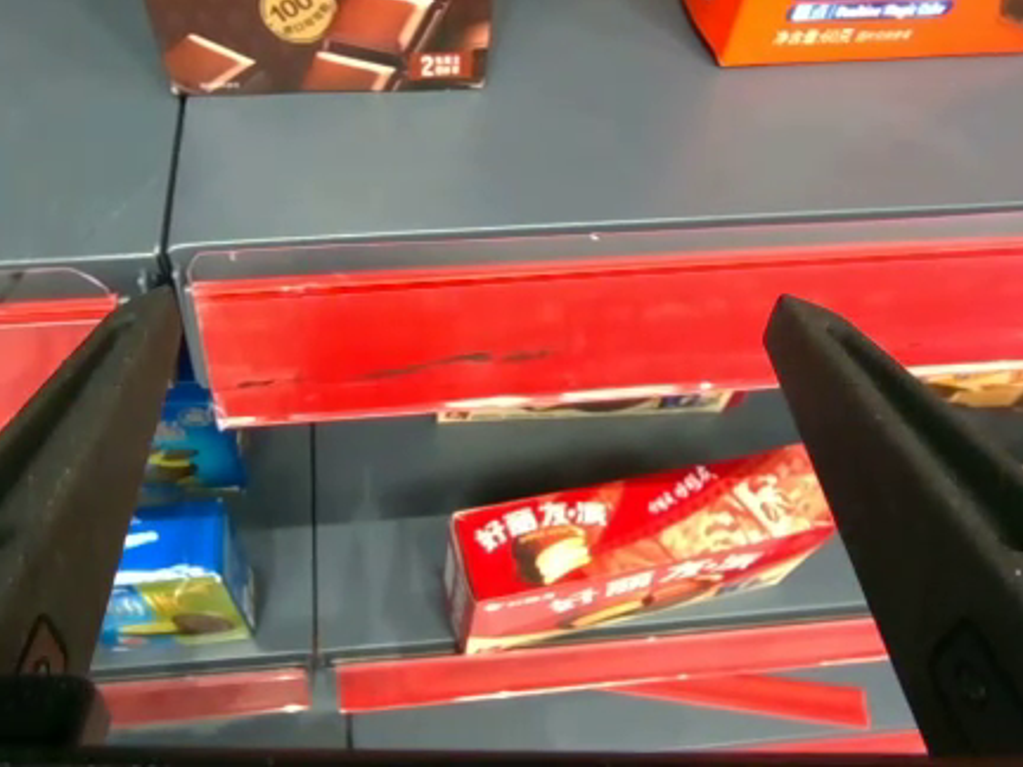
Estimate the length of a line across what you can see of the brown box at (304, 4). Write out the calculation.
True span ≈ 8.9 cm
Opposite edges: (148, 4), (491, 4)
Apparent span = 491 - 148 = 343 px
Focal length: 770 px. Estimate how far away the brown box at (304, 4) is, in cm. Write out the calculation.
Distance from the camera = focal length · true span / apparent span = 770 · 8.9 / 343 = 20.0 cm
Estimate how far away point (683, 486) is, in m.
0.465
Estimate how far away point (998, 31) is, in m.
0.229
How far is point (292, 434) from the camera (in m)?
0.602
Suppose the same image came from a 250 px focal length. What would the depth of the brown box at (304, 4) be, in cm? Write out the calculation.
Distance from the camera = focal length · true span / apparent span = 250 · 8.9 / 343 = 6.5 cm
